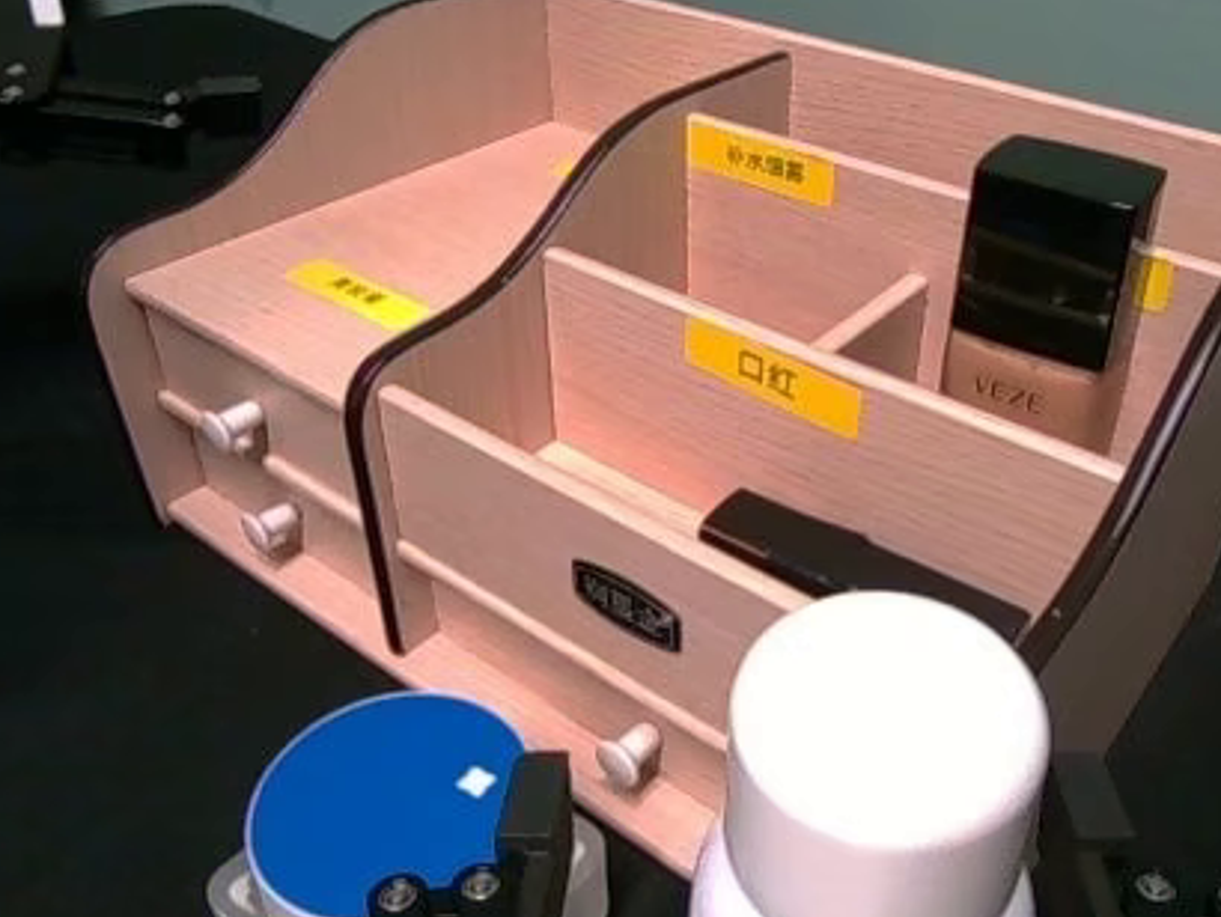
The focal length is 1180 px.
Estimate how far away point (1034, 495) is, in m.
0.244
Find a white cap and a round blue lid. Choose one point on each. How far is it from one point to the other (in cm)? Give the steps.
White cap: pixel (885, 719), depth: about 12.6 cm
Round blue lid: pixel (388, 787), depth: about 22.4 cm
Difference in the image plane: about 9.3 cm
Depth difference = 22.4 - 12.6 = 9.8 cm
Distance = sqrt(difference in the image plane^2 + depth difference^2) = sqrt(9.3^2 + 9.8^2) = 13.5 cm
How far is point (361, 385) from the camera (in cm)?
27.3
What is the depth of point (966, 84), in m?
0.336
